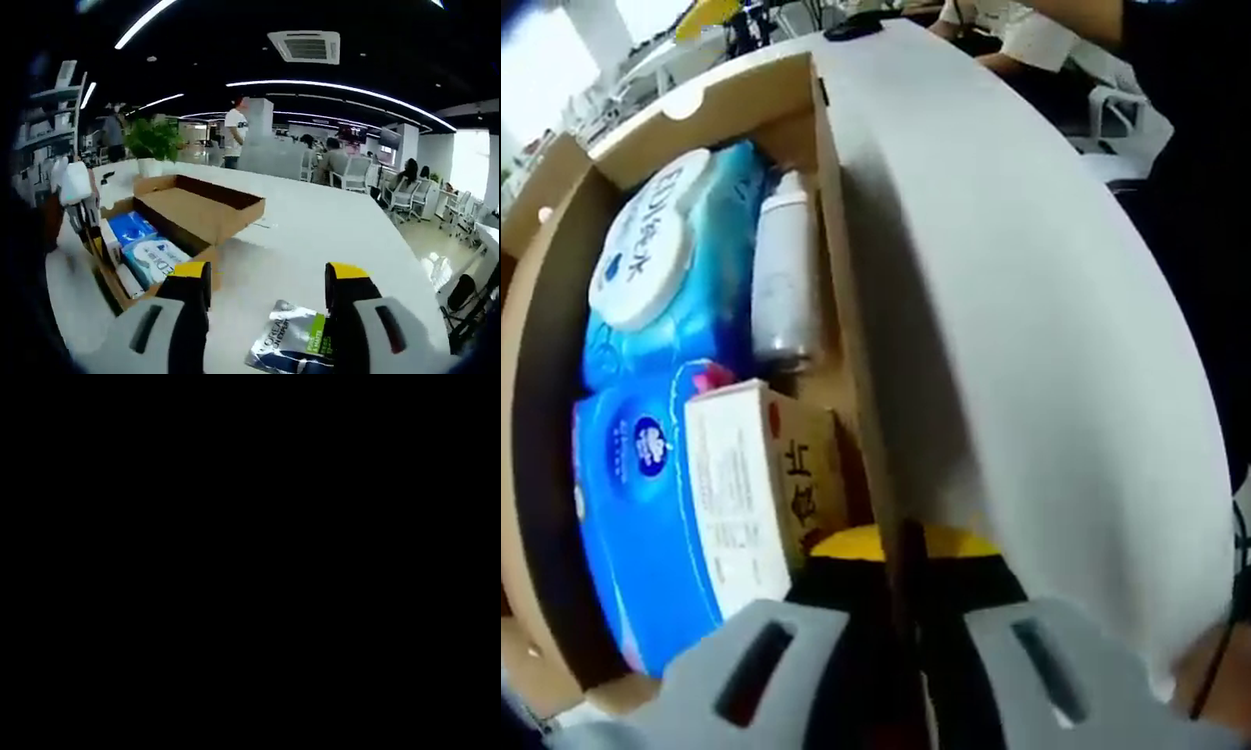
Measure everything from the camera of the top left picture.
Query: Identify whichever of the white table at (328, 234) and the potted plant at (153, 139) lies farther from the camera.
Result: The potted plant.
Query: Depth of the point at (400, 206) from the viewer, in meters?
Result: About 1.807 meters.
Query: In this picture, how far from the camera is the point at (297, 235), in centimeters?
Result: About 42.1 centimeters.
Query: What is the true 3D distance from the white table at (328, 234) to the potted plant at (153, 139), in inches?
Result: About 33.2 inches.
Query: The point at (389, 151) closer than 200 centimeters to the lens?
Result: No.
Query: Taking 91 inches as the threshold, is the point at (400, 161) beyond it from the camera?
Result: Yes.
